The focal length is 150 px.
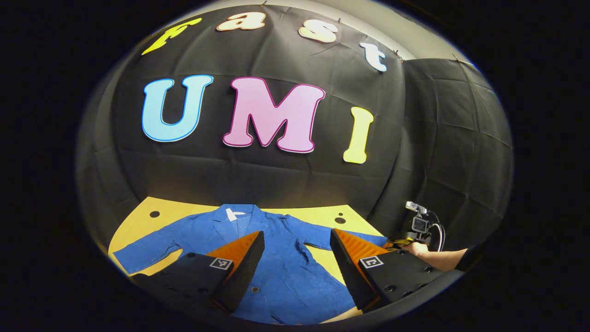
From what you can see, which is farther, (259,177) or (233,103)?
(259,177)

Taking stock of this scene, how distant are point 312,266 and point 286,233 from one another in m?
0.182

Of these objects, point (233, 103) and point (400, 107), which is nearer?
point (233, 103)

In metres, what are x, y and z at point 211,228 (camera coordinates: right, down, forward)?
(-0.290, 0.235, 0.419)

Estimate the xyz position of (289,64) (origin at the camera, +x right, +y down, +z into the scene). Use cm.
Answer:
(-2.2, -49.2, 46.7)

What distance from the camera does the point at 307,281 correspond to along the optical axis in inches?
11.12

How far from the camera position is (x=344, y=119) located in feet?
2.014

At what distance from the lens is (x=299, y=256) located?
39.2 centimetres

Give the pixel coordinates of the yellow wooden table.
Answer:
(138,222)

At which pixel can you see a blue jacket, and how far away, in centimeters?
[272, 258], 35.3 centimeters

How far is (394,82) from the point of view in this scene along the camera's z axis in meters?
0.626

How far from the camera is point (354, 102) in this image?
599 millimetres

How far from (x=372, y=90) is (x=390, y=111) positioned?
0.638 ft

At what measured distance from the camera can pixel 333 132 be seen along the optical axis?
621mm

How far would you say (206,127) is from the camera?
18.79 inches

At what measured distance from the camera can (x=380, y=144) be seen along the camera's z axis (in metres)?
0.725

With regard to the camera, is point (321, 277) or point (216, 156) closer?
point (321, 277)

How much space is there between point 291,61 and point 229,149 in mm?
500

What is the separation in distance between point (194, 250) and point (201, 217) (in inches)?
7.41
